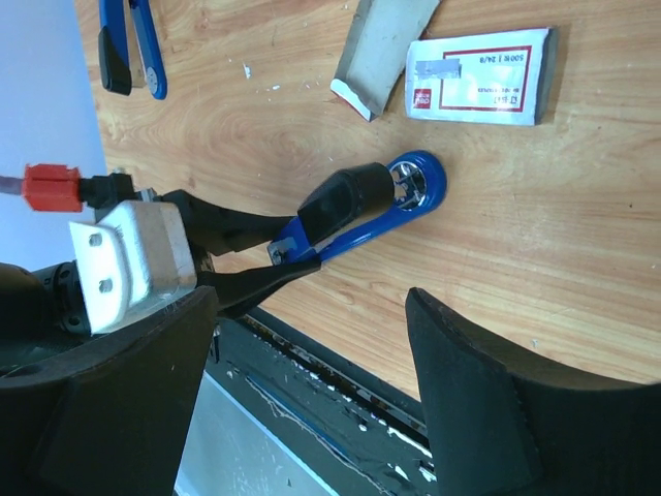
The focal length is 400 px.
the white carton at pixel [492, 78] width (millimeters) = 38
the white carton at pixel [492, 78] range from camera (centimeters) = 18.1
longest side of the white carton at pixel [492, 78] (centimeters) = 6.9
